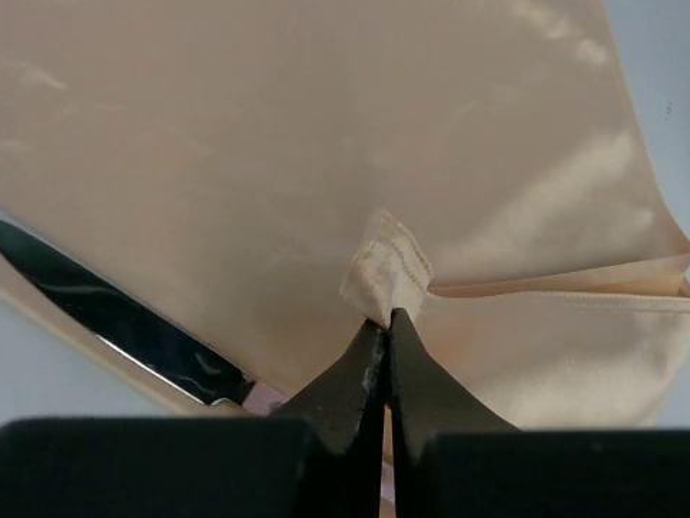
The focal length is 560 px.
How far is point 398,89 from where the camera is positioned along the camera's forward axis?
0.859 feet

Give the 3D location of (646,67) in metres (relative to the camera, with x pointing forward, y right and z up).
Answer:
(0.322, 0.182, 0.116)

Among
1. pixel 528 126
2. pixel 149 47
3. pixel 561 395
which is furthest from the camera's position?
pixel 528 126

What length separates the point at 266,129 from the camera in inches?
9.35

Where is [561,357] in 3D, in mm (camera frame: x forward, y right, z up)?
(255, 101, -46)

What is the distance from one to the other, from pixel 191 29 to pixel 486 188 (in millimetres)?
148

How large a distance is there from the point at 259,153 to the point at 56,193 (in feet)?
0.248

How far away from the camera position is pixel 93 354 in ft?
0.653

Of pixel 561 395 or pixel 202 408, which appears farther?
pixel 561 395

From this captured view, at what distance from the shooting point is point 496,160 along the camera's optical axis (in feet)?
0.886

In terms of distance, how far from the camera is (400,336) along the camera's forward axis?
12.5cm

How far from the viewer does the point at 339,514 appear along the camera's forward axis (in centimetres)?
5.3

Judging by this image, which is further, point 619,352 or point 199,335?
point 619,352

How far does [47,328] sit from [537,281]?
202 millimetres

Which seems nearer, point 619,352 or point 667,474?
point 667,474

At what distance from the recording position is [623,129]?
0.303m

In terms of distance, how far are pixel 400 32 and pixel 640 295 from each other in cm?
18.1

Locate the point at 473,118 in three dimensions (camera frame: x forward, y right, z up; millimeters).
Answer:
(272, 63, 70)

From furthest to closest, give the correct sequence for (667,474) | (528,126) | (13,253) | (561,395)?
(528,126) > (561,395) > (13,253) > (667,474)

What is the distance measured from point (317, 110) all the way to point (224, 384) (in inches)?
4.76

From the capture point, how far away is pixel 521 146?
0.910 ft

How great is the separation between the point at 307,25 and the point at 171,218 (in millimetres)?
110

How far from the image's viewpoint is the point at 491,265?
0.255 m
